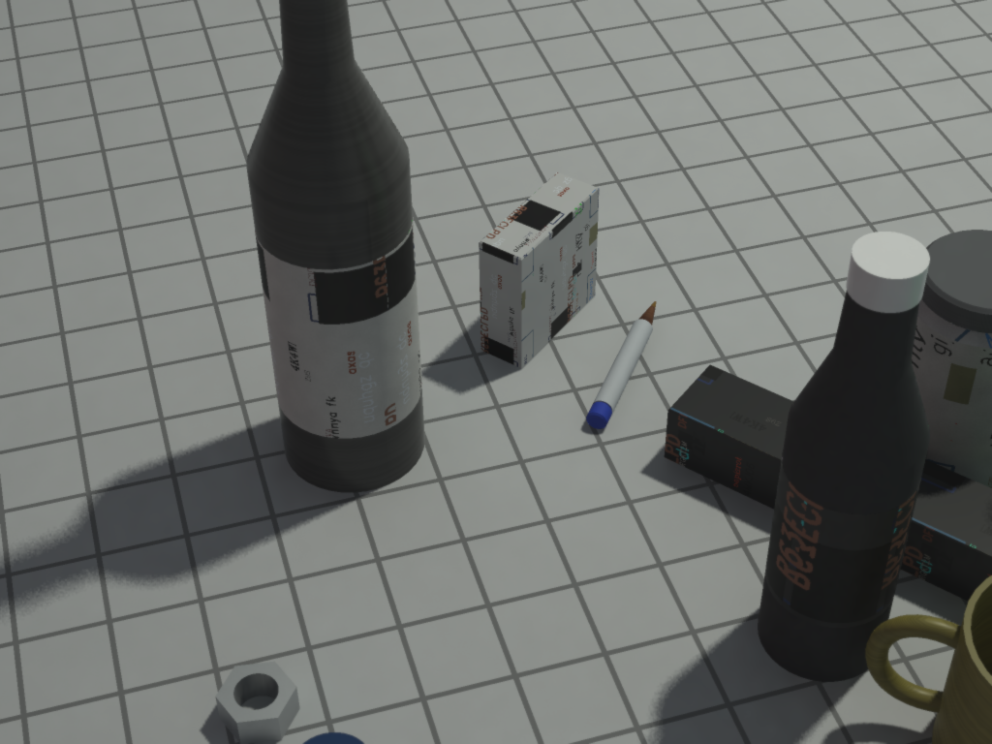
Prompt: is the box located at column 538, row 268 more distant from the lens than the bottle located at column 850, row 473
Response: Yes

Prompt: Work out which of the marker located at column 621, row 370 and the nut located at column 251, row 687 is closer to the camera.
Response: The nut

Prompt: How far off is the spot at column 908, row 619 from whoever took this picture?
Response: 726 millimeters

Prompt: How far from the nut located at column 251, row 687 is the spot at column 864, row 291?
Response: 337 millimeters

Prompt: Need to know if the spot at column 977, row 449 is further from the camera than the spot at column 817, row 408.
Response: Yes

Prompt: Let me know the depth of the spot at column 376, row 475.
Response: 877 millimeters

